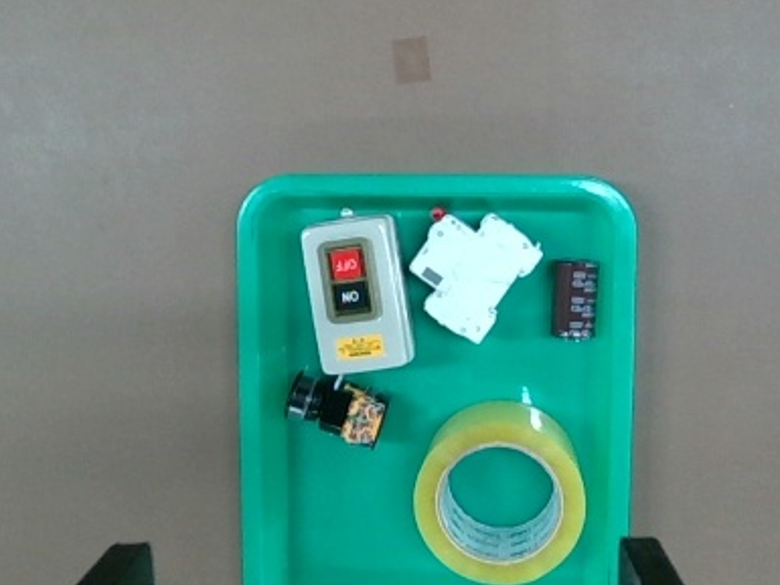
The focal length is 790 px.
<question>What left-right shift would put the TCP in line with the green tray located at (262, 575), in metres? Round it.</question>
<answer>From here, 0.11 m left.</answer>
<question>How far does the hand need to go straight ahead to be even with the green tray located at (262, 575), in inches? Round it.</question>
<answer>Something like 14 in.</answer>
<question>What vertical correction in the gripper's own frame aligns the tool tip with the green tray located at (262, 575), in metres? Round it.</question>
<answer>Move 0.19 m down.</answer>
